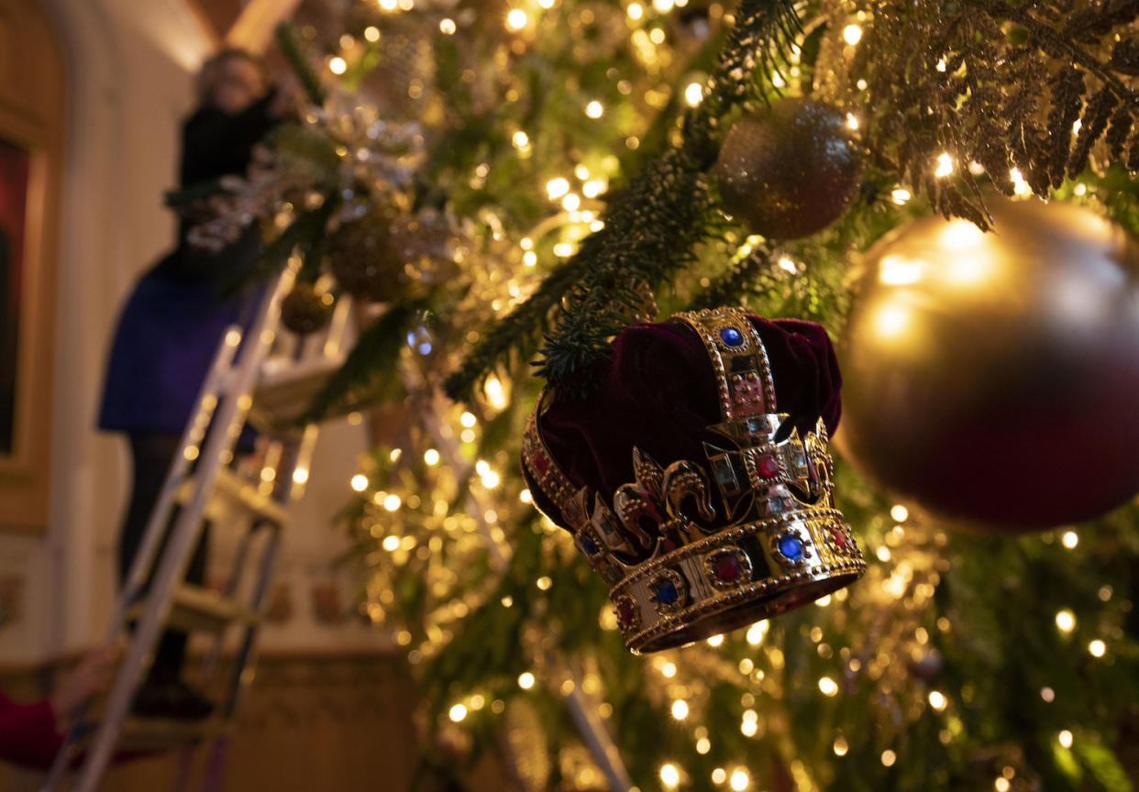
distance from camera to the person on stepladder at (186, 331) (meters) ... 3.31
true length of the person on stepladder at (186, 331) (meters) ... 1.68
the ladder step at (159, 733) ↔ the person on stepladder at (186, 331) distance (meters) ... 1.04
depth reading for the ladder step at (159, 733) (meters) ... 2.81
